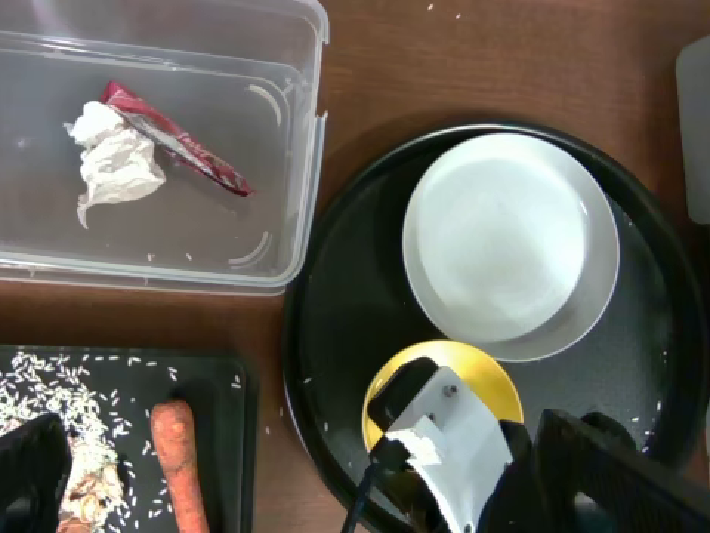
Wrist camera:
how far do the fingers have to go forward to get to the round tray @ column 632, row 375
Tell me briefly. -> About 25.8 centimeters.
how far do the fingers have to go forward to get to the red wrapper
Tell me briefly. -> About 29.2 centimeters.
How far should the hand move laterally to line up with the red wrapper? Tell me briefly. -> For the red wrapper: 11.5 centimeters to the left.
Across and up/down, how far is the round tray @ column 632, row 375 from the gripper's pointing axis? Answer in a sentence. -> Move the gripper 28.2 centimeters to the right and 19.3 centimeters down.
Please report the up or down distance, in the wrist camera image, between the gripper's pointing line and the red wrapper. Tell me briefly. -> Looks like 1.4 centimeters up.
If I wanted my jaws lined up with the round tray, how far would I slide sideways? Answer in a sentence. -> It comes to 28.2 centimeters to the right.
